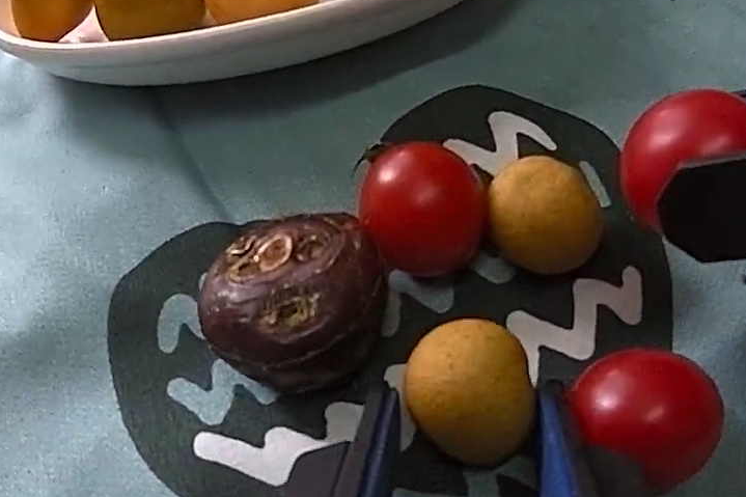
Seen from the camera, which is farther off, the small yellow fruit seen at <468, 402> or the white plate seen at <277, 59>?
The white plate.
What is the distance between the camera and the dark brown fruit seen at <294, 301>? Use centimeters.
12.1 cm.
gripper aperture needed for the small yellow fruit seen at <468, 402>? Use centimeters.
2.5 cm.
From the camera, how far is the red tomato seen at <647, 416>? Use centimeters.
10.2 cm.
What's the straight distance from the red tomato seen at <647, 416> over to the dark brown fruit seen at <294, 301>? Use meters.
0.069 m.
